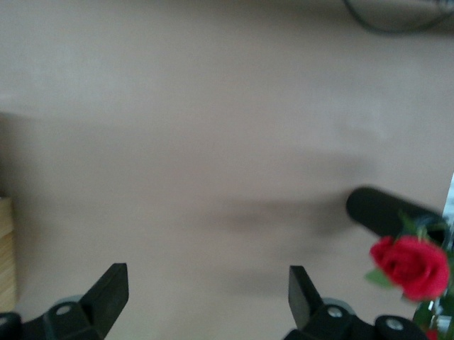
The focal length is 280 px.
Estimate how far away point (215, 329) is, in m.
0.68
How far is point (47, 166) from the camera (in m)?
0.58
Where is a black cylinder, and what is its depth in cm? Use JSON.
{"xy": [374, 208], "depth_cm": 54.8}
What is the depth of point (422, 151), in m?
0.64
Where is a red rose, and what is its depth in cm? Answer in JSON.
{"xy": [413, 263], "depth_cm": 30.7}
